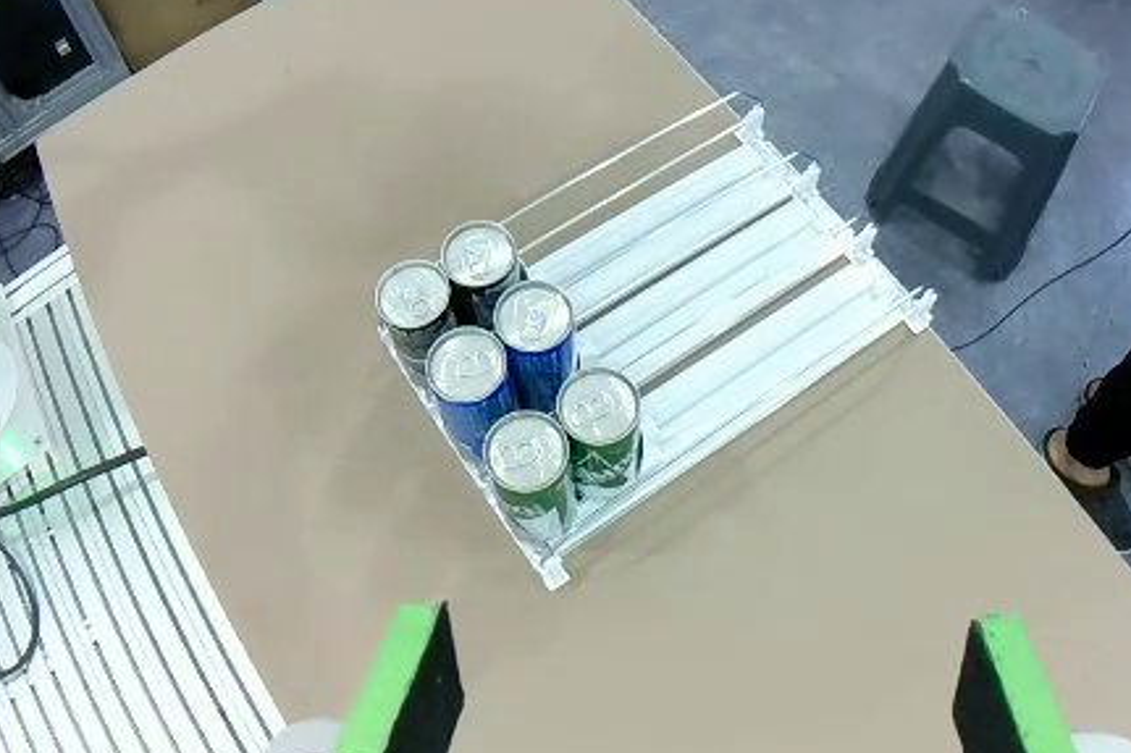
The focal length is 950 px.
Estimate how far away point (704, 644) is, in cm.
65.8
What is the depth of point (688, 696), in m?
0.642
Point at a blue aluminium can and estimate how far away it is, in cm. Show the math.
Position in the image: (531, 313)
Endpoints: (506, 348), (572, 344)
Span in pixels = √((572 − 506)² + (348 − 344)²) = 66 px
Actual span ≈ 4.1 cm
Depth = focal length × actual span ÷ span in pixels = 950 × 4.1 ÷ 66 = 59.0 cm
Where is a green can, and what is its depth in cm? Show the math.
Position in the image: (596, 400)
Endpoints: (569, 434), (640, 430)
Span in pixels = √((640 − 569)² + (434 − 430)²) = 71 px
Actual span ≈ 4.3 cm
Depth = focal length × actual span ÷ span in pixels = 950 × 4.3 ÷ 71 = 57.5 cm
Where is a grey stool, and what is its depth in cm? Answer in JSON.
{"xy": [1016, 85], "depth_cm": 151.2}
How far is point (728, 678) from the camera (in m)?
0.649
